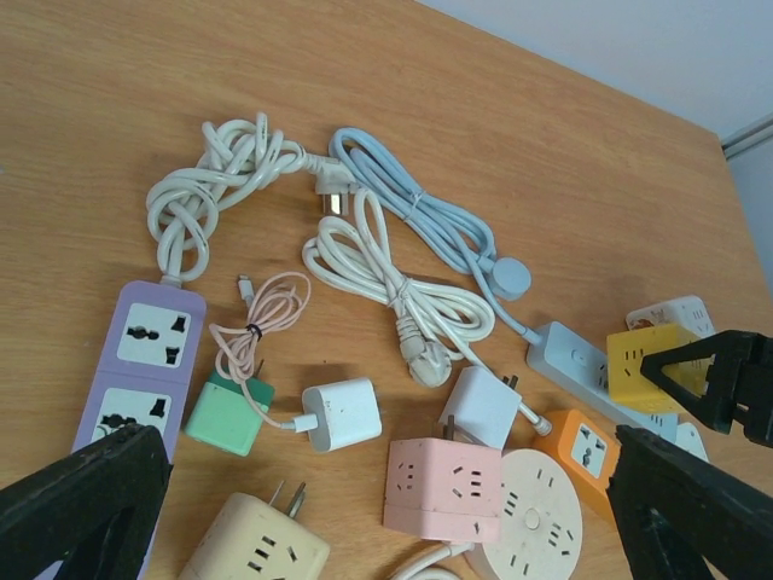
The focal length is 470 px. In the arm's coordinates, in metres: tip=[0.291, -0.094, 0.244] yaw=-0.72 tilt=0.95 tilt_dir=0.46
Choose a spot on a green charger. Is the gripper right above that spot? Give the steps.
Green charger: at (224, 422)
Where the gripper would land: (207, 472)
Error right in the image ≈ 0.001 m
Error up in the image ≈ 0.028 m
Image right, in the arm's axes = (cos(yaw), sin(yaw)) = (cos(-0.72), sin(-0.72)) = (0.752, -0.659)
Image up, in the arm's axes = (-sin(yaw), cos(yaw)) = (0.659, 0.752)
Move = error right × image right + error up × image up = 0.001 × (0.752, -0.659) + 0.028 × (0.659, 0.752) = (0.019, 0.020) m
Goal = tip + move = (0.291, -0.094) + (0.019, 0.020) = (0.310, -0.074) m
Length of the move = √(0.019² + 0.020²) = 0.028 m
Lined up (within 0.02 m)? 0.028 ≥ 0.02, so no
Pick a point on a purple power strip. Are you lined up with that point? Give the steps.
Purple power strip: at (143, 373)
Where the gripper would land: (207, 472)
Error right in the image ≈ -0.047 m
Error up in the image ≈ 0.051 m
Image right, in the arm's axes = (cos(yaw), sin(yaw)) = (cos(-0.72), sin(-0.72)) = (0.752, -0.659)
Image up, in the arm's axes = (-sin(yaw), cos(yaw)) = (0.659, 0.752)
Move = error right × image right + error up × image up = -0.047 × (0.752, -0.659) + 0.051 × (0.659, 0.752) = (-0.002, 0.069) m
Goal = tip + move = (0.291, -0.094) + (-0.002, 0.069) = (0.289, -0.025) m
Length of the move = √((-0.002)² + 0.069²) = 0.069 m
Lined up (within 0.02 m)? 0.069 ≥ 0.02, so no
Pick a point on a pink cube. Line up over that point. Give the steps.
Pink cube: at (443, 483)
Where the gripper would land: (207, 472)
Error right in the image ≈ 0.133 m
Error up in the image ≈ -0.004 m
Image right, in the arm's axes = (cos(yaw), sin(yaw)) = (cos(-0.72), sin(-0.72)) = (0.752, -0.659)
Image up, in the arm's axes = (-sin(yaw), cos(yaw)) = (0.659, 0.752)
Move = error right × image right + error up × image up = 0.133 × (0.752, -0.659) + (-0.004) × (0.659, 0.752) = (0.097, -0.091) m
Goal = tip + move = (0.291, -0.094) + (0.097, -0.091) = (0.388, -0.185) m
Length of the move = √(0.097² + (-0.091)²) = 0.133 m
Lined up before the move (within 0.02 m)? 0.133 ≥ 0.02, so no
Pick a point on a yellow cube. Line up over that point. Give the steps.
Yellow cube: at (632, 389)
Where the gripper would land: (207, 472)
Error right in the image ≈ 0.303 m
Error up in the image ≈ 0.066 m
Image right, in the arm's axes = (cos(yaw), sin(yaw)) = (cos(-0.72), sin(-0.72)) = (0.752, -0.659)
Image up, in the arm's axes = (-sin(yaw), cos(yaw)) = (0.659, 0.752)
Move = error right × image right + error up × image up = 0.303 × (0.752, -0.659) + 0.066 × (0.659, 0.752) = (0.271, -0.150) m
Goal = tip + move = (0.291, -0.094) + (0.271, -0.150) = (0.562, -0.244) m
Length of the move = √(0.271² + (-0.150)²) = 0.310 m
Lined up before the move (within 0.02 m)? 0.310 ≥ 0.02, so no
